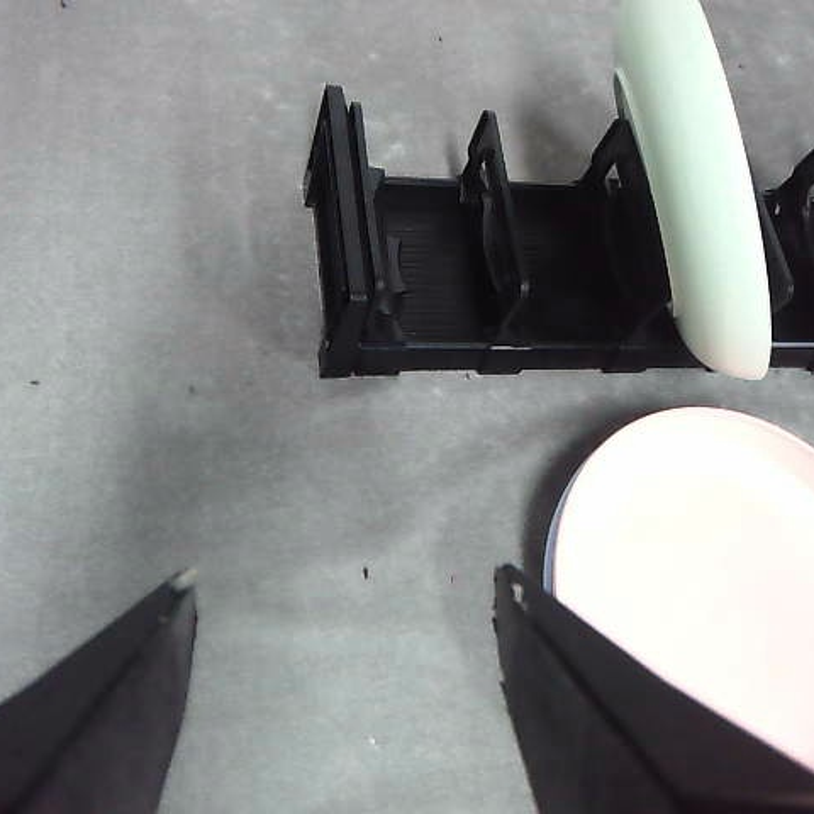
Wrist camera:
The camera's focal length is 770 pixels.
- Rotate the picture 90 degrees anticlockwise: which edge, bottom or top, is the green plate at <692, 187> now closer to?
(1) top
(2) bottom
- 1
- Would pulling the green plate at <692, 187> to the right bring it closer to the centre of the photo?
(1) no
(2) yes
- 1
